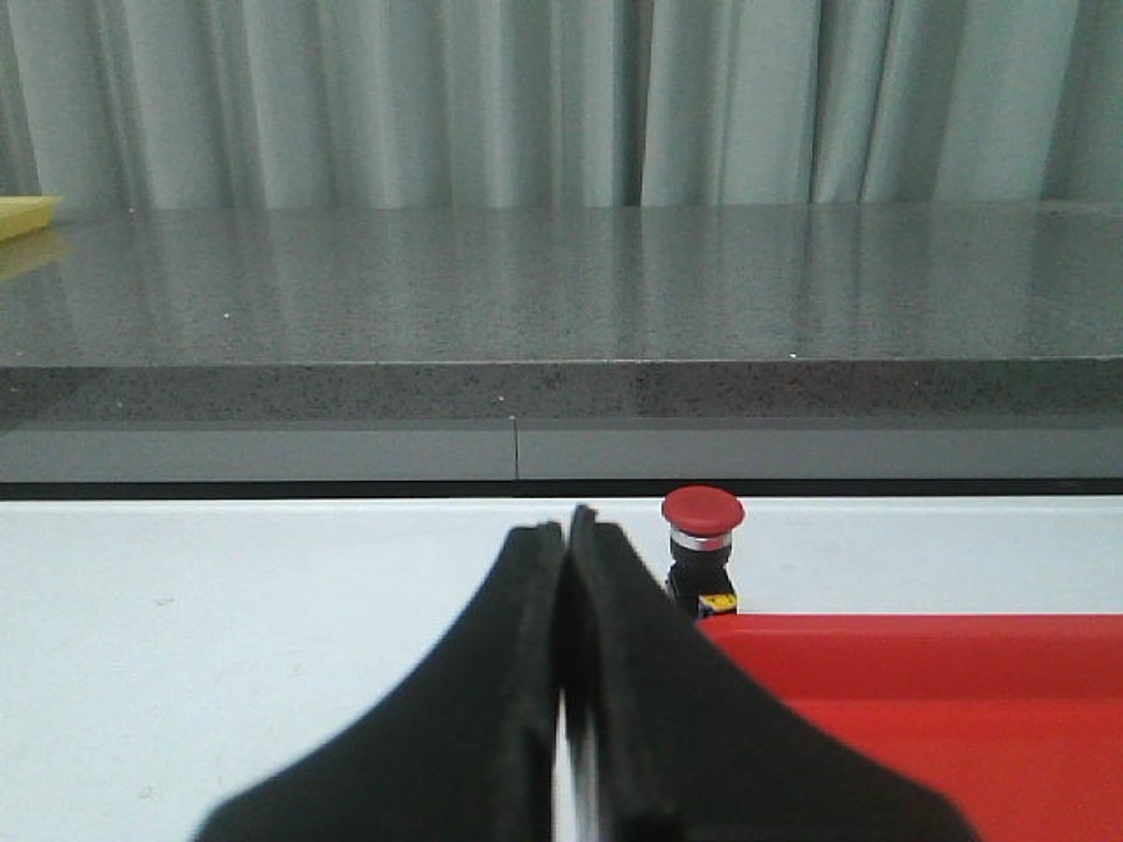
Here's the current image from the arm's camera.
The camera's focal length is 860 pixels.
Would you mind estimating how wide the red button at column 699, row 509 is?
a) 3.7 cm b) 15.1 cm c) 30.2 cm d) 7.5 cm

a

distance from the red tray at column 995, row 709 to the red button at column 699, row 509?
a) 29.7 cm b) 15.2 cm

b

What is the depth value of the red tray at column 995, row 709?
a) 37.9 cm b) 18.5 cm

a

